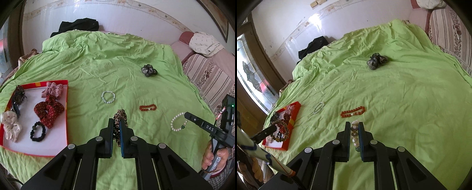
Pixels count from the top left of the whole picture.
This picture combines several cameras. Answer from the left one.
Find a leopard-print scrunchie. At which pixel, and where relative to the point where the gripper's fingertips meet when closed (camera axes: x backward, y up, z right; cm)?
(122,116), offset (0.8, 0.8, 0.7)

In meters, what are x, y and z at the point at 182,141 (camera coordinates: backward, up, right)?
(-0.225, -0.153, 0.226)

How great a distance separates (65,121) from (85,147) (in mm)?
180

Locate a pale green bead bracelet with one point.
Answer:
(108, 97)

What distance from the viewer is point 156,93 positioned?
399mm

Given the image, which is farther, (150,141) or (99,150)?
(150,141)

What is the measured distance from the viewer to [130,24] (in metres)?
0.628

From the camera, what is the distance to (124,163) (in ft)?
0.551

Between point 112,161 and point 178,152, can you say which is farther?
point 178,152

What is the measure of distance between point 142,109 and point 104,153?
26.7cm

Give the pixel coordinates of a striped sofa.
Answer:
(208, 75)

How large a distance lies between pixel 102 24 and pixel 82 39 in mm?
336

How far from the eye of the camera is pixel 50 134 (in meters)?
0.170

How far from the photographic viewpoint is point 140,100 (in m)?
0.341

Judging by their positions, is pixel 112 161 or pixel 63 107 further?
pixel 63 107

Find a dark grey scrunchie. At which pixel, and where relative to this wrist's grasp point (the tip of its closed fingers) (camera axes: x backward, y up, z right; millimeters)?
[149,70], offset (-355, 196, 190)

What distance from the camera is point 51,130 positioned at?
0.585ft

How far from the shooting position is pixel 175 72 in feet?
1.736

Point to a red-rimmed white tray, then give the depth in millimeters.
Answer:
(61, 146), 163 millimeters

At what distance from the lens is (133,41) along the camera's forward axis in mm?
527

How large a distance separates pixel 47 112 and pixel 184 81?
76.5 centimetres

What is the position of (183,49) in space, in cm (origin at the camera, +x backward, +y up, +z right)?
(-60.8, 47.3, 65.3)

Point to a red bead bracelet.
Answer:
(148, 107)
